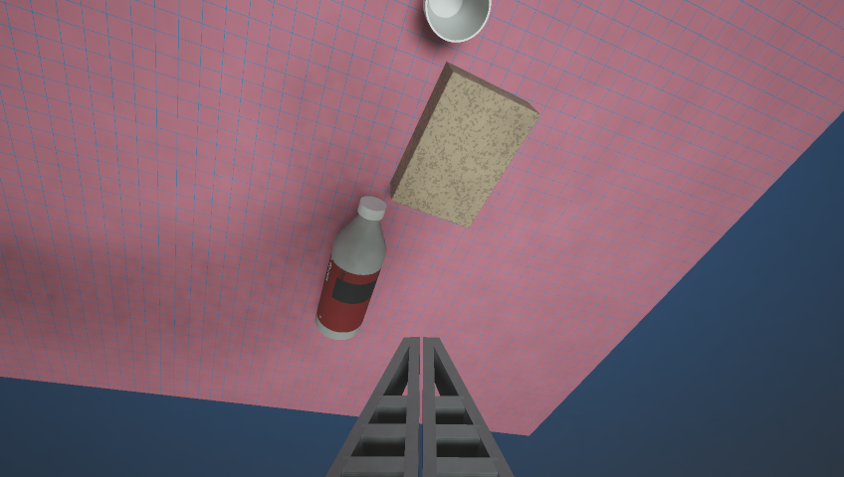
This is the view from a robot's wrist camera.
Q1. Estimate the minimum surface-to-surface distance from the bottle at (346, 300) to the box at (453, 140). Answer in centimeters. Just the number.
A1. 1.5

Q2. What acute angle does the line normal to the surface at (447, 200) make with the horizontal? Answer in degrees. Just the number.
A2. 90

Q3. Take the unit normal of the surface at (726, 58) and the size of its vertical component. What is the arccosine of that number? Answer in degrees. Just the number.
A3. 0

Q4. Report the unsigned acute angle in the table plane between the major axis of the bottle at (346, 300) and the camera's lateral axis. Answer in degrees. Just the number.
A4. 72

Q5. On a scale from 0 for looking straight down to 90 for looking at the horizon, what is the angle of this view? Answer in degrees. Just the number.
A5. 36

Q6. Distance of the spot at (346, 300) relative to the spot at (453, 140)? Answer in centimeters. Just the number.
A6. 22.9

